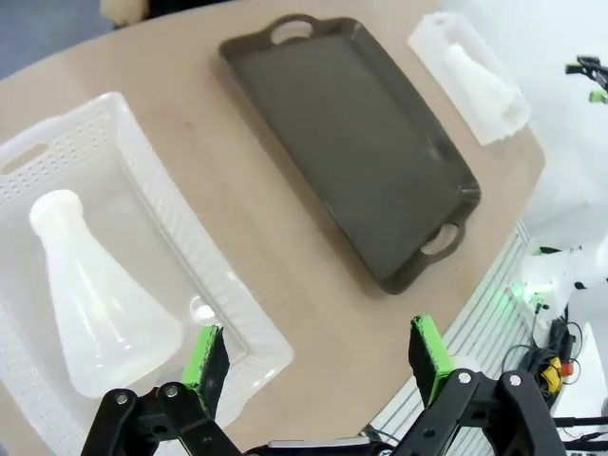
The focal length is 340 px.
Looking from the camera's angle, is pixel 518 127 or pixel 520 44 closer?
pixel 518 127

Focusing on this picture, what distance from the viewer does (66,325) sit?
20.5cm

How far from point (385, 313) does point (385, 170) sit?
19.7 cm

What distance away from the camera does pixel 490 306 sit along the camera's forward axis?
751 mm

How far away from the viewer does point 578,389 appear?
81.8 cm

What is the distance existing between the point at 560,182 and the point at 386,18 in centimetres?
116.0

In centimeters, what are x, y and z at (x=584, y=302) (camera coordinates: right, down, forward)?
(135.3, 33.8, 123.0)

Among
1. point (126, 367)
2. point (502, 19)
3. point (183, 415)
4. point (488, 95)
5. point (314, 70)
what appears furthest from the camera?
point (502, 19)

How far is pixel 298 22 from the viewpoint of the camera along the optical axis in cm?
47.6

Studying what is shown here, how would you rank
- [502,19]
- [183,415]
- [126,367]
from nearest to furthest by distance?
[183,415]
[126,367]
[502,19]

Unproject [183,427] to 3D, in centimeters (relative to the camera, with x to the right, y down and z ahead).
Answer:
(-3.4, 5.5, 8.3)

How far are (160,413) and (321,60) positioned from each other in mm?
505

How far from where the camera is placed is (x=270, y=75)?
0.430 m

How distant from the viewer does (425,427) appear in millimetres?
75

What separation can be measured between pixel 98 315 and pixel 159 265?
10.3 cm

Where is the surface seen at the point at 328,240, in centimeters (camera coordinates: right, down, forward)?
(3.0, 1.0, 40.6)

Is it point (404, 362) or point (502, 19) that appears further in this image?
point (502, 19)

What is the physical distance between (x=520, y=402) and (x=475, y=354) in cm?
74.1

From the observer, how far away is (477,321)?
718 millimetres

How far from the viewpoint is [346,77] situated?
488 mm

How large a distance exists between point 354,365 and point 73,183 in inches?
14.44

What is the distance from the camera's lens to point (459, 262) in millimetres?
497

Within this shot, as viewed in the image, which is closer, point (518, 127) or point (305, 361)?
point (305, 361)
